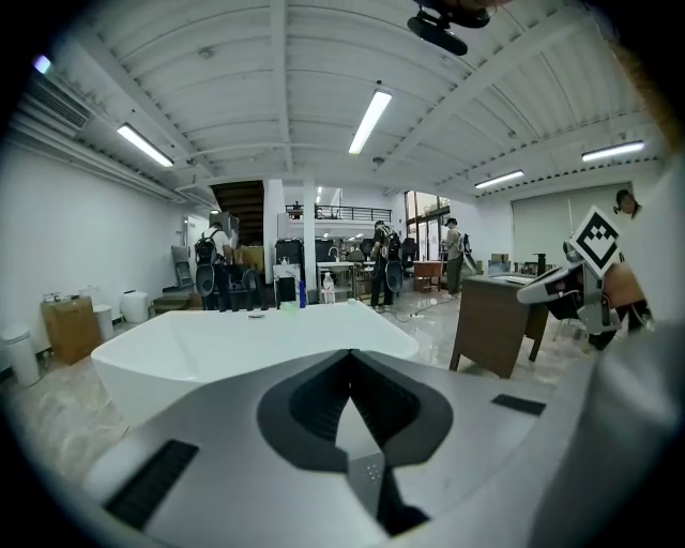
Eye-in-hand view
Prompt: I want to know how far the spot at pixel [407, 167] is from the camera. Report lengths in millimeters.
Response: Close to 2960 millimeters.

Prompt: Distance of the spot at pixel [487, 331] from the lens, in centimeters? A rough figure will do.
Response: 77 centimeters or so.

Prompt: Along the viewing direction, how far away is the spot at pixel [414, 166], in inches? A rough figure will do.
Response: 114 inches or so.

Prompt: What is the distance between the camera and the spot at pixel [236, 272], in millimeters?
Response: Approximately 2652 millimeters.

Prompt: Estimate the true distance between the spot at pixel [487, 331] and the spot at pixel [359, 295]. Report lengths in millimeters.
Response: Somewhere around 2221 millimeters.

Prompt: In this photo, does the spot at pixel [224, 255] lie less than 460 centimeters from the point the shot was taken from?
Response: Yes

